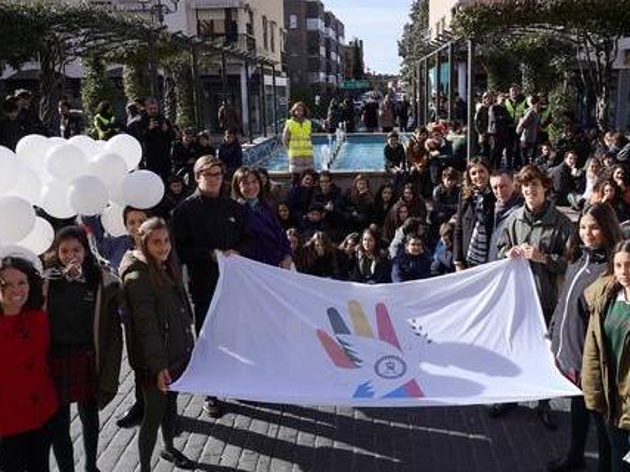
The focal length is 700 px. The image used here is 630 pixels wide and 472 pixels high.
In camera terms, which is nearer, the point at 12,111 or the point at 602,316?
the point at 602,316

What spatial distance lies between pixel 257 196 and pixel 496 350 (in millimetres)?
2352

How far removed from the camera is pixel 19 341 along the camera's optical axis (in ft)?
11.8

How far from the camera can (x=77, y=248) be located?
4033 millimetres

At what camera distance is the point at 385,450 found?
4787 mm

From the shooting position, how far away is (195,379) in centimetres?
427

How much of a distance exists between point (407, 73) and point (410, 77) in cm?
529

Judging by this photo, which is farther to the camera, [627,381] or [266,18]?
[266,18]

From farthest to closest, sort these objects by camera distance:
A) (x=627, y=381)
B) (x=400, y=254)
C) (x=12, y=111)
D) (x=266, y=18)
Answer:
1. (x=266, y=18)
2. (x=12, y=111)
3. (x=400, y=254)
4. (x=627, y=381)

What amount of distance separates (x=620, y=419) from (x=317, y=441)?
7.10 ft

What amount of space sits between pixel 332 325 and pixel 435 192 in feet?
15.8

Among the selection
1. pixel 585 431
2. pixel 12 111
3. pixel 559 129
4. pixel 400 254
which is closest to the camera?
pixel 585 431

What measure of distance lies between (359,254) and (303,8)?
229 feet

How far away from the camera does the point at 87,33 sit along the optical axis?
13.2 metres

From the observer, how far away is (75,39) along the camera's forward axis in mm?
15070

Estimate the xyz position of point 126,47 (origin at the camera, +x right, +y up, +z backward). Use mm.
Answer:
(-4411, 4411, -16650)

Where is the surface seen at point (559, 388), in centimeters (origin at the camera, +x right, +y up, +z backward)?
(145, -90, -403)

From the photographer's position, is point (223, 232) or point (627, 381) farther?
point (223, 232)

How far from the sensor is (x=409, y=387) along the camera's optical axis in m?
4.25

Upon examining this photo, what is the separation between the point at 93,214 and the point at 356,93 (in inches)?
2231

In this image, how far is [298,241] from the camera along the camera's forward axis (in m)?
7.81

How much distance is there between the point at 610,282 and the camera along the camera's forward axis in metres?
3.60

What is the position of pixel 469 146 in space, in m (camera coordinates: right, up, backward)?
(2.51, 1.44, -11.13)
